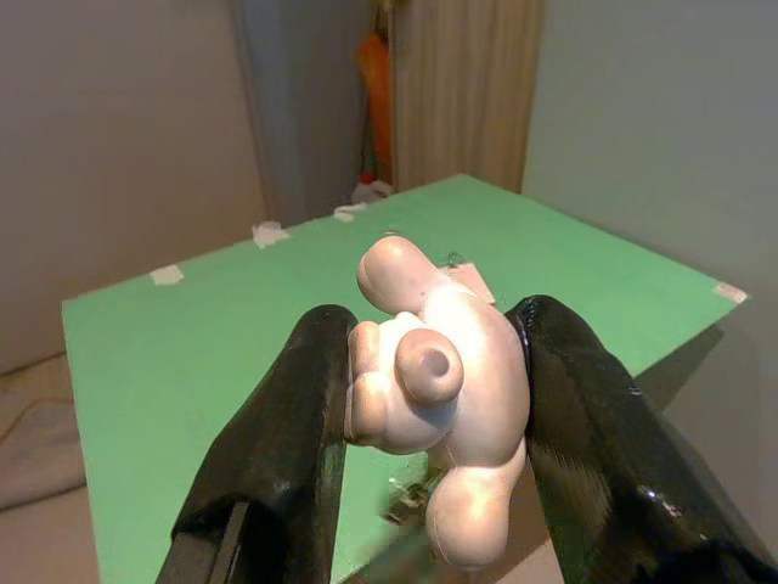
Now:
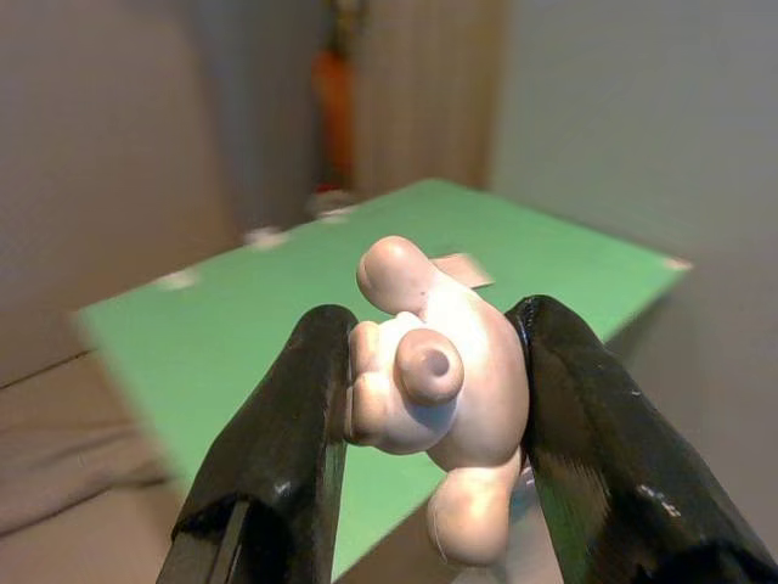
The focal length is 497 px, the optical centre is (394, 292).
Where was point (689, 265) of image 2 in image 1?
[741, 291]
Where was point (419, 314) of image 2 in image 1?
moved
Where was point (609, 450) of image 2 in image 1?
on the gripper
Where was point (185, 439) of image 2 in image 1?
[123, 452]
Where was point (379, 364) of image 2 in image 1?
moved
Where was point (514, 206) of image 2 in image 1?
[548, 209]
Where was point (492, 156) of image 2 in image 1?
[526, 152]
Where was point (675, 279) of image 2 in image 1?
[723, 307]
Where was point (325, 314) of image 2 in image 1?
on the gripper
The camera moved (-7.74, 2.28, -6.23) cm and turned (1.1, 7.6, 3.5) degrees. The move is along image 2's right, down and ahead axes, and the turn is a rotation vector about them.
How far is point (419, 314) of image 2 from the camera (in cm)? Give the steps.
In image 1: it moved, so can't triangulate
Depth ≈ 9.2 cm
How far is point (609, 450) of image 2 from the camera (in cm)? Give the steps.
In image 1: it moves with the camera, so can't triangulate
Depth ≈ 6.0 cm
